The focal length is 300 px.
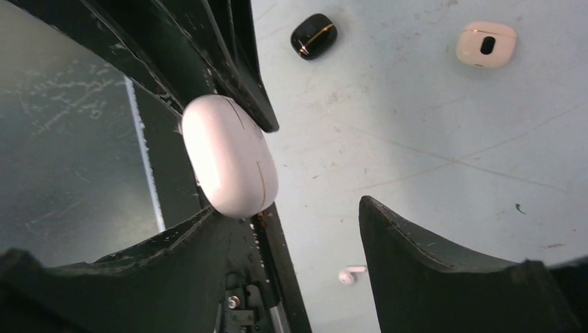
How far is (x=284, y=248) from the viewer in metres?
0.362

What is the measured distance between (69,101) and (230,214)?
0.459 metres

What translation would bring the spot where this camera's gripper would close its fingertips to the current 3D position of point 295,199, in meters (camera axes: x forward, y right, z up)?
(0.209, -0.001, -0.021)

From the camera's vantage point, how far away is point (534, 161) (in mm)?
306

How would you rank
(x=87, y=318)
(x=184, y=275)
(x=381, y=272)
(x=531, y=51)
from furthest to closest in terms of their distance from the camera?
(x=531, y=51) → (x=381, y=272) → (x=184, y=275) → (x=87, y=318)

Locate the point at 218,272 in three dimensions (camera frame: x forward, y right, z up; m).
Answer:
(0.121, -0.032, -0.043)

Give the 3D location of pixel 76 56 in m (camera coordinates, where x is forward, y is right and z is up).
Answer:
(0.443, -0.330, 0.165)

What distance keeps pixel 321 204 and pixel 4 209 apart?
19.14 inches

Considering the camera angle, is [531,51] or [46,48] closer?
[531,51]

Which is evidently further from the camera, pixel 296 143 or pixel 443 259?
pixel 296 143

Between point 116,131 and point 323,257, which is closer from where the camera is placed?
point 323,257

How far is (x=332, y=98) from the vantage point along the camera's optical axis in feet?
1.173

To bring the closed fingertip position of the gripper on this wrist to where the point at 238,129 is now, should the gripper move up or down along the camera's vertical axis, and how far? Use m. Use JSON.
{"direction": "up", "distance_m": 0.033}

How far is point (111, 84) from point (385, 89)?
0.376m

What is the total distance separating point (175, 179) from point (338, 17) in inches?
11.40

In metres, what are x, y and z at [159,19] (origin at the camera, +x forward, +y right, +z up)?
(0.113, -0.052, 0.056)

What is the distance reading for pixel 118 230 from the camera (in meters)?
0.404

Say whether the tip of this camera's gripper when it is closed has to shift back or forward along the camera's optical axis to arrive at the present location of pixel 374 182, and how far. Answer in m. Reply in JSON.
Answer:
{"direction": "forward", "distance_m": 0.190}

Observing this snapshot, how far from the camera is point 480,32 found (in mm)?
305

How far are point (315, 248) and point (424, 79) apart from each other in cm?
22.9

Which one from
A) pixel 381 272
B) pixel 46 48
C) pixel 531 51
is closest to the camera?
pixel 381 272

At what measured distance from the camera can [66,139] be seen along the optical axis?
0.435 m

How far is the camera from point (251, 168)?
0.385 feet

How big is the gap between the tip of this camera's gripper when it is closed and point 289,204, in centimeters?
21.2

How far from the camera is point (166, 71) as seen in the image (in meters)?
0.119

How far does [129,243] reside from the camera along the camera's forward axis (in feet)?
1.309

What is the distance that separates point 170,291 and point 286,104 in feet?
1.027
